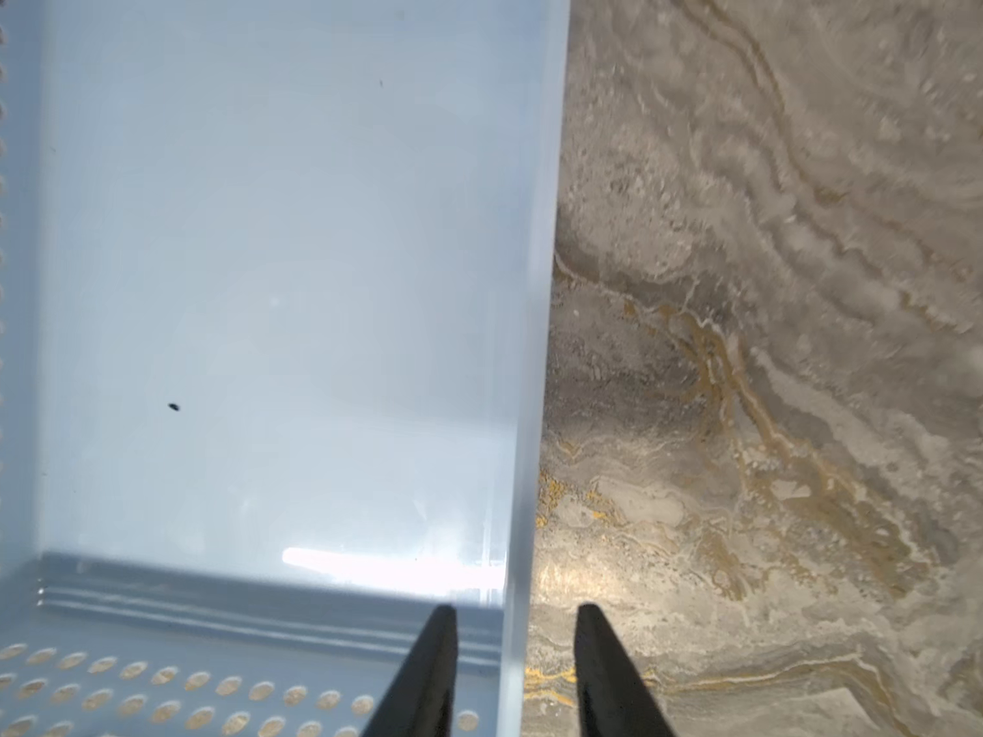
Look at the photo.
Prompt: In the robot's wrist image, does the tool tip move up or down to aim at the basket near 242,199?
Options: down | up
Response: up

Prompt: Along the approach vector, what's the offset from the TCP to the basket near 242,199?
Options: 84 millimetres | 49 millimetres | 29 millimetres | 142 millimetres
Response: 142 millimetres

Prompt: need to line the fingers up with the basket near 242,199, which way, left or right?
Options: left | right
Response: left

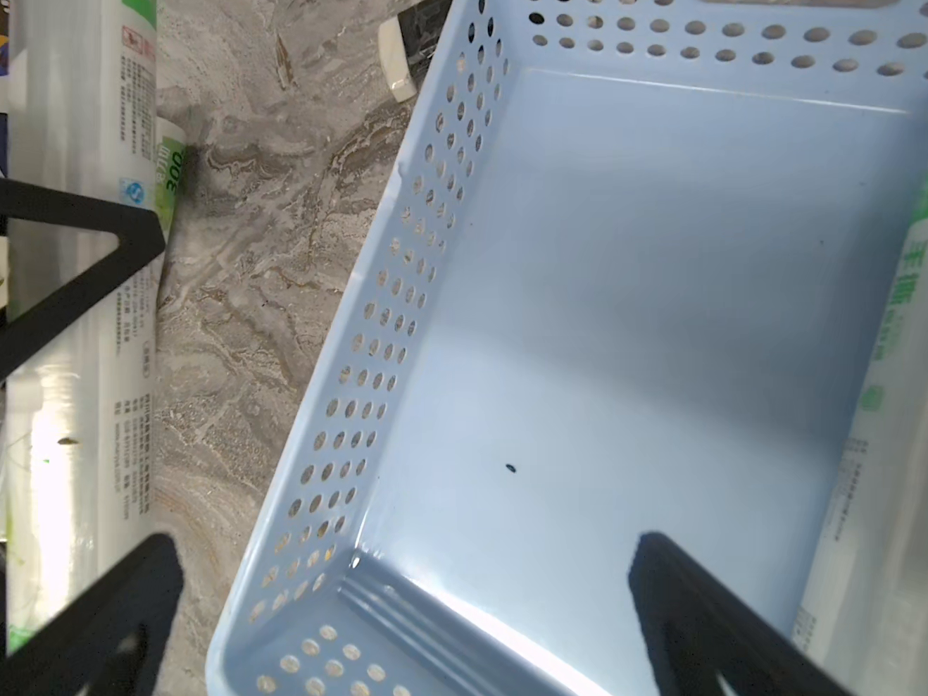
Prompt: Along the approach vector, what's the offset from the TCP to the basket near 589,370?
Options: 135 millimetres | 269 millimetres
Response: 135 millimetres

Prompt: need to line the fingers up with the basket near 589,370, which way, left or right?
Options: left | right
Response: right

